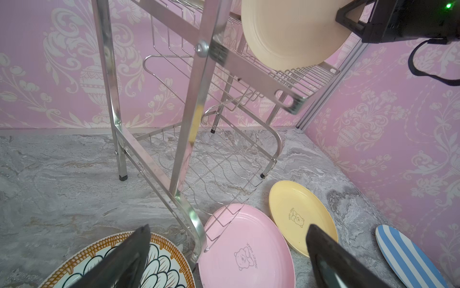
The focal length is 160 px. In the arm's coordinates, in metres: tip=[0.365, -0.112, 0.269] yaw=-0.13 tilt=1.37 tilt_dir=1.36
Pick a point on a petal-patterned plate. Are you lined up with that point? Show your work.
Petal-patterned plate: at (166, 272)
Going straight down, the gripper lands: below the image
Error right in the image ≈ -0.016 m
Error up in the image ≈ 0.041 m
Image right, in the arm's axes = (cos(yaw), sin(yaw)) = (cos(-0.13), sin(-0.13)) = (0.992, -0.130)
Image up, in the arm's axes = (-sin(yaw), cos(yaw)) = (0.130, 0.992)
Move = error right × image right + error up × image up = -0.016 × (0.992, -0.130) + 0.041 × (0.130, 0.992) = (-0.011, 0.043) m
New position = tip + move = (0.365, -0.112) + (-0.011, 0.043) = (0.354, -0.069) m
Distance to move = √((-0.011)² + 0.043²) = 0.044 m
Lined up (within 0.02 m)? 0.044 ≥ 0.02, so no
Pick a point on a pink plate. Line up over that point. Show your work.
Pink plate: at (248, 259)
Going straight down, the gripper lands: below the image
Error right in the image ≈ 0.140 m
Error up in the image ≈ 0.076 m
Image right, in the arm's axes = (cos(yaw), sin(yaw)) = (cos(-0.13), sin(-0.13)) = (0.992, -0.130)
Image up, in the arm's axes = (-sin(yaw), cos(yaw)) = (0.130, 0.992)
Move = error right × image right + error up × image up = 0.140 × (0.992, -0.130) + 0.076 × (0.130, 0.992) = (0.149, 0.057) m
New position = tip + move = (0.365, -0.112) + (0.149, 0.057) = (0.514, -0.055) m
Distance to move = √(0.149² + 0.057²) = 0.160 m
Lined up before moving (within 0.02 m)? 0.160 ≥ 0.02, so no
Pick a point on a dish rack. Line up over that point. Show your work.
Dish rack: at (202, 163)
Going straight down, the gripper lands: below the image
Error right in the image ≈ 0.017 m
Error up in the image ≈ 0.289 m
Image right, in the arm's axes = (cos(yaw), sin(yaw)) = (cos(-0.13), sin(-0.13)) = (0.992, -0.130)
Image up, in the arm's axes = (-sin(yaw), cos(yaw)) = (0.130, 0.992)
Move = error right × image right + error up × image up = 0.017 × (0.992, -0.130) + 0.289 × (0.130, 0.992) = (0.054, 0.284) m
New position = tip + move = (0.365, -0.112) + (0.054, 0.284) = (0.419, 0.172) m
Distance to move = √(0.054² + 0.284²) = 0.289 m
Lined up before moving (within 0.02 m)? 0.289 ≥ 0.02, so no
